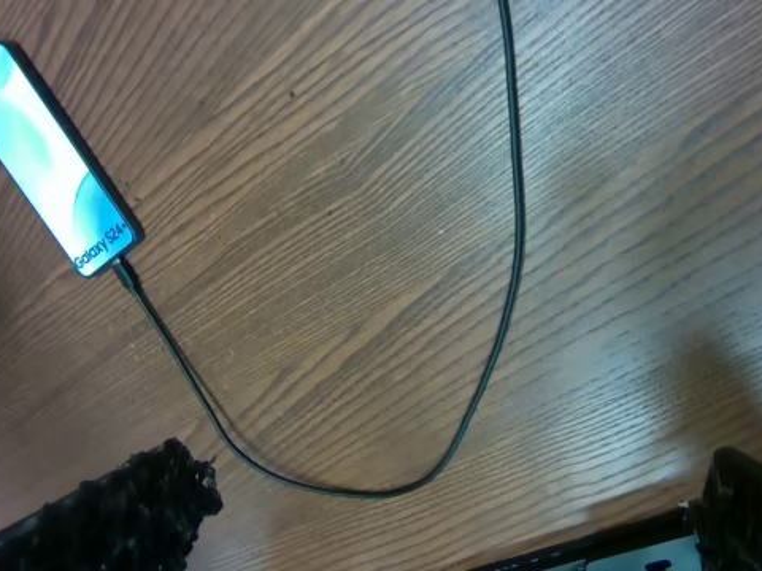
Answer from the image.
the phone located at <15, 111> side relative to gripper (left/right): left
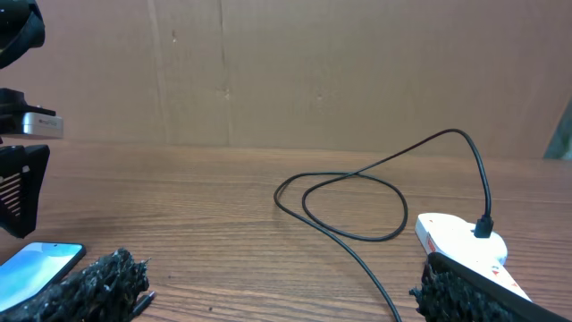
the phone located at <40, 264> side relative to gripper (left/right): left
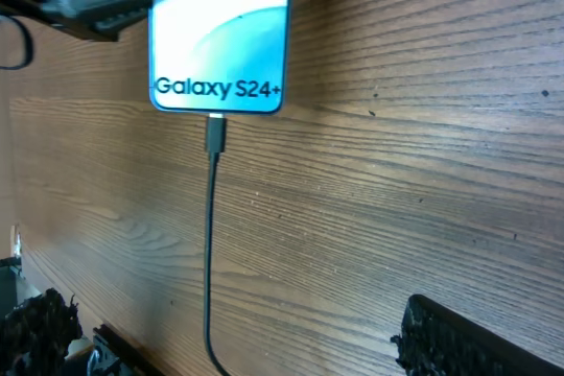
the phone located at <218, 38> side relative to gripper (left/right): left
